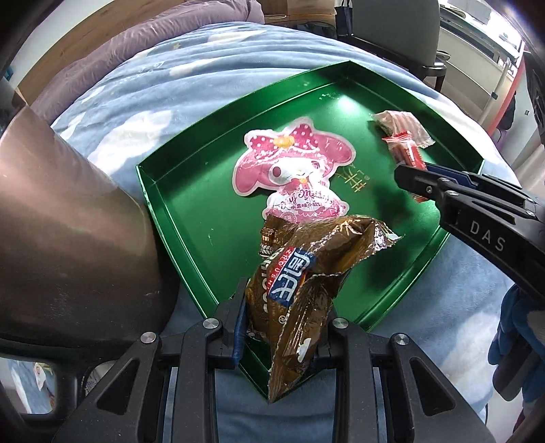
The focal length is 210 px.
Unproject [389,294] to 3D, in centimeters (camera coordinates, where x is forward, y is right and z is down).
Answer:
(12.3, 8.0, 4.5)

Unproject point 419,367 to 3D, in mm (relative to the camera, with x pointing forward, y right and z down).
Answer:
(46, 50, 47)

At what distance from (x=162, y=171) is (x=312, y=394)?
9.19 inches

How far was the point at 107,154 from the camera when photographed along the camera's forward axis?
0.21 meters

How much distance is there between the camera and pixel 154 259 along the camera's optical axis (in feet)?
0.42

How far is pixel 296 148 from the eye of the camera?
177 millimetres

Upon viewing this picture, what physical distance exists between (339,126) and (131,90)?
1.471 ft

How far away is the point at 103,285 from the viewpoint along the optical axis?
0.08 meters

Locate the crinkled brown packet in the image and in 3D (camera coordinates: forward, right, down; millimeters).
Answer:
(306, 272), at (73, 12, 15)

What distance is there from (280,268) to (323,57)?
35.8cm

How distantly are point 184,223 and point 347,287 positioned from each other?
140mm

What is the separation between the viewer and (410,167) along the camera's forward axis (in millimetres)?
122

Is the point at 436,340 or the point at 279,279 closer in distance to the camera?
the point at 279,279

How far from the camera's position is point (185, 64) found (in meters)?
0.30

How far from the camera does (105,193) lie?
9.4cm

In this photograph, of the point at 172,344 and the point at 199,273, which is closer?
the point at 172,344

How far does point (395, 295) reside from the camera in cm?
11.1

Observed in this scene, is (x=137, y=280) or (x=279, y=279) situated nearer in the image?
(x=279, y=279)
